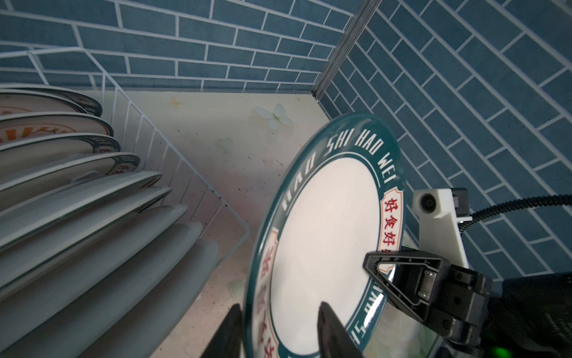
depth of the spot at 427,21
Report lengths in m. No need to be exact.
approx. 0.48 metres
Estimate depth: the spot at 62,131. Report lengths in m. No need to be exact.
approx. 0.21 metres
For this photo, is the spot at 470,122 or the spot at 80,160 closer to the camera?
the spot at 80,160
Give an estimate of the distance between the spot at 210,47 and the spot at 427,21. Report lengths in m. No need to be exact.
approx. 0.52 metres
